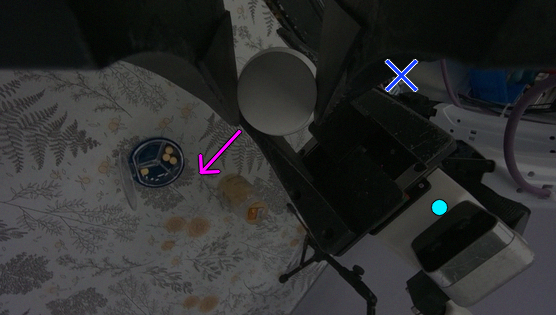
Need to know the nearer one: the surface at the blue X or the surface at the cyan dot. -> the surface at the cyan dot
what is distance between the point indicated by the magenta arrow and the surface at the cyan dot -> 35.5 centimetres
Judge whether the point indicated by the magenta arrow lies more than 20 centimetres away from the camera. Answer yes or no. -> yes
